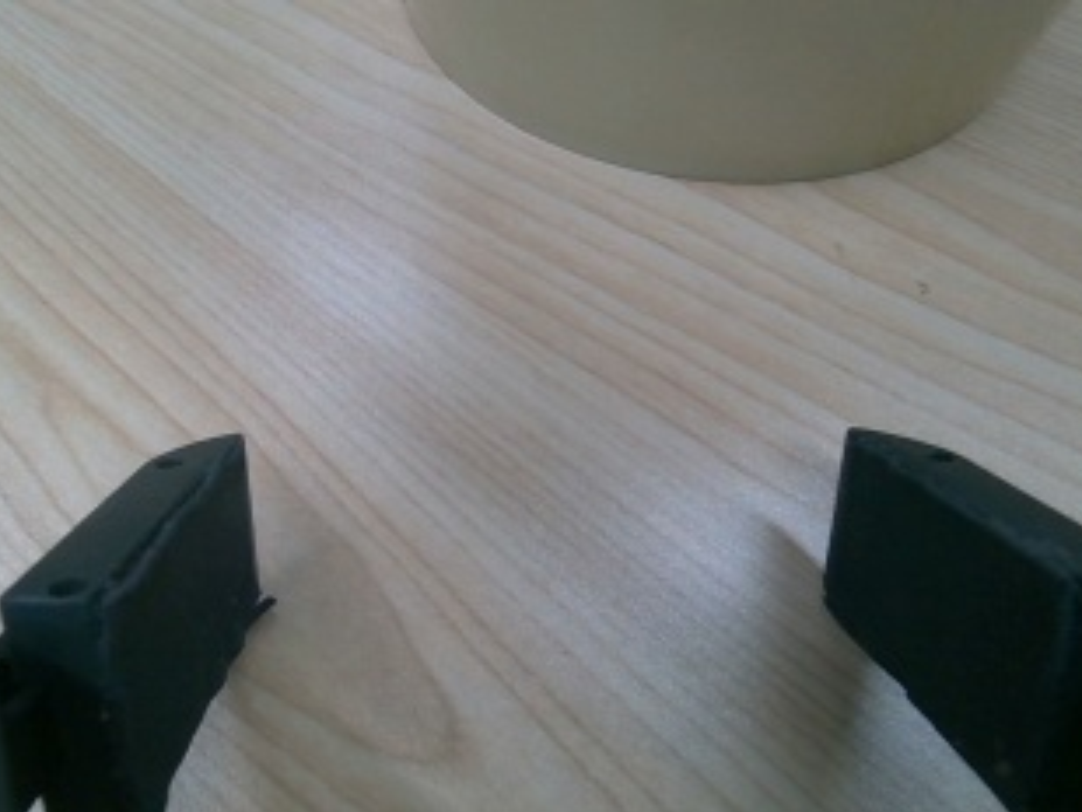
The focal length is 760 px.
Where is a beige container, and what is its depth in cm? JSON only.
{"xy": [730, 85], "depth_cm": 12.3}
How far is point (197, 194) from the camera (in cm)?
13.9
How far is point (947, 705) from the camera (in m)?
0.071
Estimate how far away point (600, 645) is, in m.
0.099
